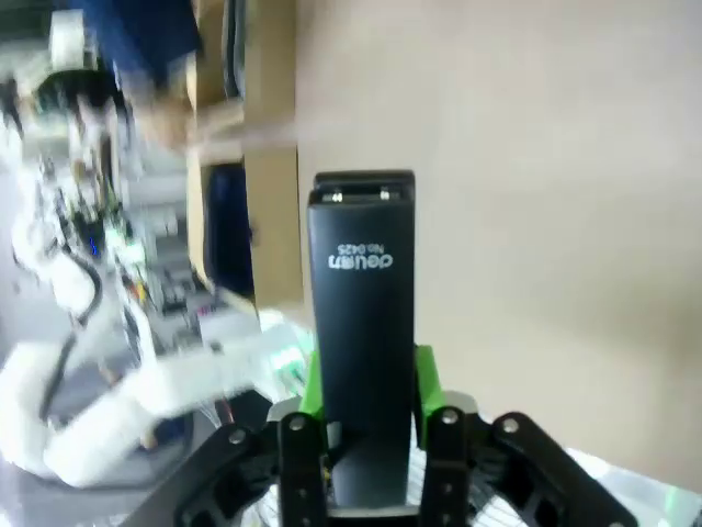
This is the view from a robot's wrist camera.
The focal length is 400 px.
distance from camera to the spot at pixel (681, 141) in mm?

approximately 213 mm

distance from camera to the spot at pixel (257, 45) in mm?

approximately 482 mm

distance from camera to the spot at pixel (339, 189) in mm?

approximately 103 mm

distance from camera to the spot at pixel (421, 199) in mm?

approximately 418 mm

